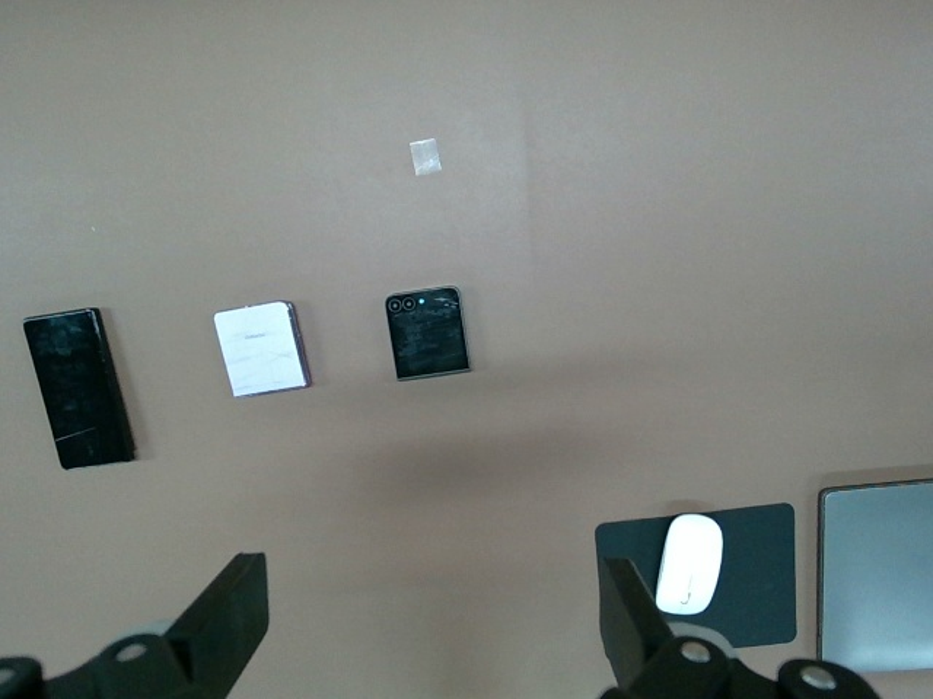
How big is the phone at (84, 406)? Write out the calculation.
Actual size ≈ 15.3 cm
Edge pixels: (60, 313), (99, 463)
Apparent size = √((99 − 60)² + (463 − 313)²) = 155 px
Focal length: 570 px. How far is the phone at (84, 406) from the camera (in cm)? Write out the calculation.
Depth = focal length × actual size / apparent size = 570 × 15.3 / 155 = 56.3 cm
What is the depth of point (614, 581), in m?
0.135
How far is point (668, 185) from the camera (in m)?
0.522
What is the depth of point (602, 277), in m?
0.538
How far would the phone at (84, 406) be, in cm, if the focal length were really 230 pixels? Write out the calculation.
Depth = focal length × actual size / apparent size = 230 × 15.3 / 155 = 22.7 cm
